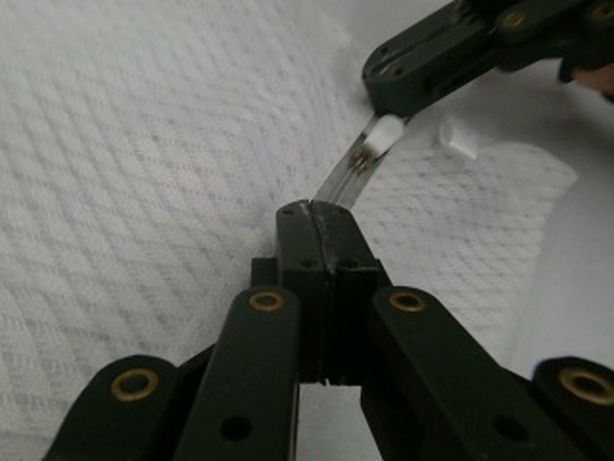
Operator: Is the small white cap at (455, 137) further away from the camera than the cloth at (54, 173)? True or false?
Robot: true
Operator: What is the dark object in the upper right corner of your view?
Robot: It is another dark robotic gripper.
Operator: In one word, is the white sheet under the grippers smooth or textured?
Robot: Textured
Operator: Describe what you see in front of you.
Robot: Your dark jaws are holding one end of a clear, narrow item with a white end, and a second dark gripper is at its other end. A small white cylindrical piece lies nearby. Beneath them is a white textured sheet on a pale surface.
